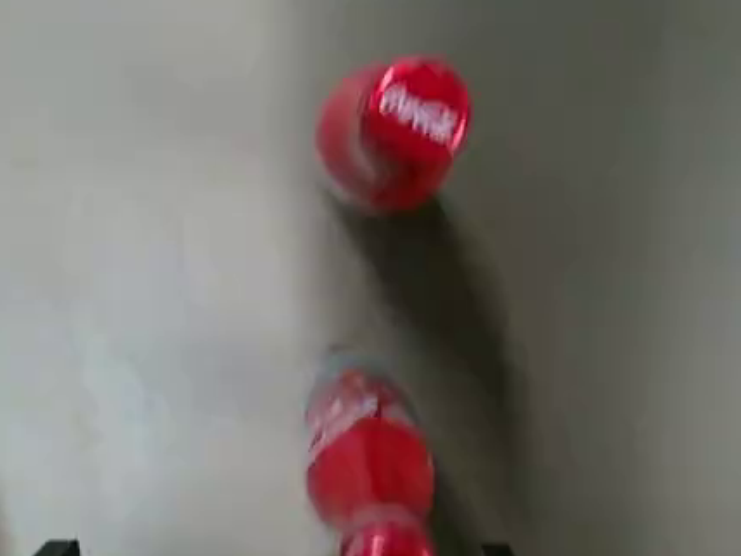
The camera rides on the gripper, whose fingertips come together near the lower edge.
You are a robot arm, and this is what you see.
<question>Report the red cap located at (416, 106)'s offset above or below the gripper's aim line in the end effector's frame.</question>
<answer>For the arm to point straight at the red cap located at (416, 106), its up/down shift in the gripper's own frame is 107mm up.</answer>
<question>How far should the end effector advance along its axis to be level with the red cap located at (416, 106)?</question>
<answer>Around 33mm to go.</answer>
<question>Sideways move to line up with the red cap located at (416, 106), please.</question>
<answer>33mm right to line up with the red cap located at (416, 106).</answer>
